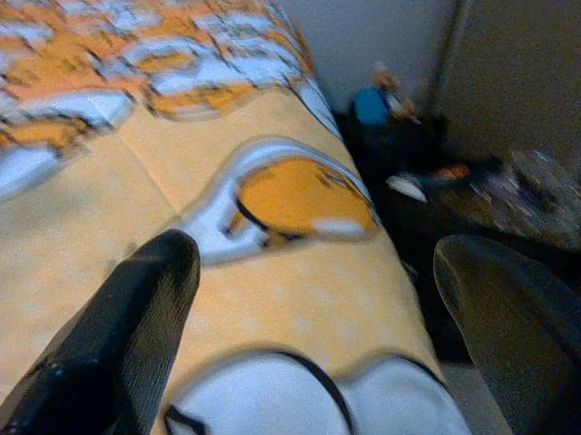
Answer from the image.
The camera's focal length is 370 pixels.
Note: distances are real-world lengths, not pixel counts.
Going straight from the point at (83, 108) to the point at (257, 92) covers 20.9 centimetres.
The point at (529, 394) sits 7.0 centimetres from the camera.
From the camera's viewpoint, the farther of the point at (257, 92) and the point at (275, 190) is the point at (257, 92).
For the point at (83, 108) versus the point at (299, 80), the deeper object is the point at (299, 80).
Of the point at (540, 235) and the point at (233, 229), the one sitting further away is the point at (540, 235).
